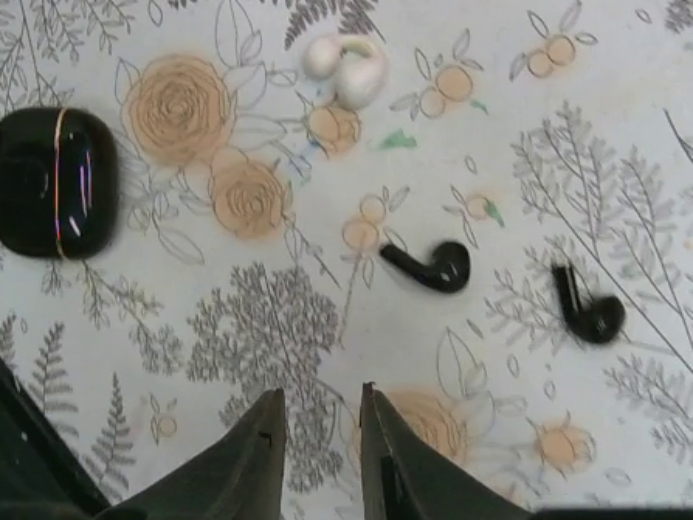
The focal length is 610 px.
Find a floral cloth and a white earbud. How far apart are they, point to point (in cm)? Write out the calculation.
Floral cloth: pixel (603, 110), depth ~ 20.5 cm
White earbud: pixel (352, 59), depth ~ 20.9 cm
Difference across the image ~ 8.7 cm
Depth difference = 20.9 - 20.5 = 0.4 cm
Distance = sqrt(difference across the image**2 + depth difference**2) = sqrt(8.7**2 + 0.4**2) = 8.7 cm
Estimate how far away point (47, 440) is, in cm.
23.8
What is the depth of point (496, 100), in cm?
20.8
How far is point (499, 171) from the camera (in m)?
0.210
